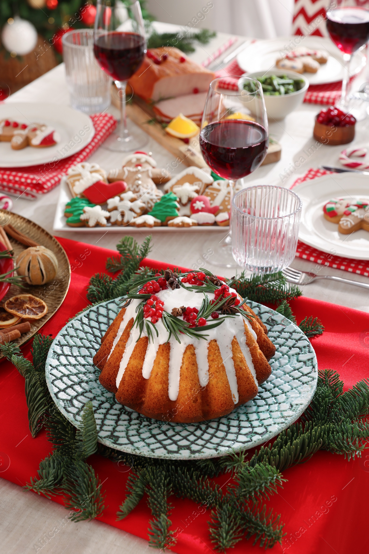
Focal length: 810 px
Operator: Compute the depth of the bundt cake in camera coordinates. Use a full sentence.
Robot: The depth of the bundt cake is 31.4 in.
Operator: Which is farther from the spot the photo was taken from, the teal patterned plate at pixel <181, 436> or the wine glass with red wine at pixel <233, 138>? Use a full sentence.
Robot: In this photo, of the teal patterned plate at pixel <181, 436> and the wine glass with red wine at pixel <233, 138>, the more distant one is the wine glass with red wine.
Operator: what's the real distance the ribbed drinking glass at pixel <265, 228> to the teal patterned plate at pixel <181, 436>
Use a full sentence.
Robot: distance from the ribbed drinking glass at pixel <265, 228> to the teal patterned plate at pixel <181, 436> is roughly 11.8 in
Operator: Estimate depth: the ribbed drinking glass at pixel <265, 228>. Use a full sentence.
Robot: The image puts the ribbed drinking glass at pixel <265, 228> at a depth of 38.2 in.
Operator: Depth check: which is nearer the camera, the spot at <31, 293> or the spot at <97, 385>? Use a full sentence.
Robot: Measured from the camera, the closer of the spot at <31, 293> and the spot at <97, 385> is the spot at <97, 385>.
Operator: Say how far the wine glass with red wine at pixel <233, 138> is from the bundt cake at pixel <185, 349>. Use a full sentence.
Robot: The estimated distance from the bundt cake at pixel <185, 349> to the wine glass with red wine at pixel <233, 138> is 14.1 in.
Operator: At what distance from the camera does the spot at <344, 420> appear? Use a full sentence.
Robot: The distance from the camera to the spot at <344, 420> is 32.4 in.
Operator: How far is the spot at <97, 385> away from the spot at <344, 420>? Use a full sentence.
Robot: The 3D distance between the spot at <97, 385> and the spot at <344, 420> comes to 10.1 in.
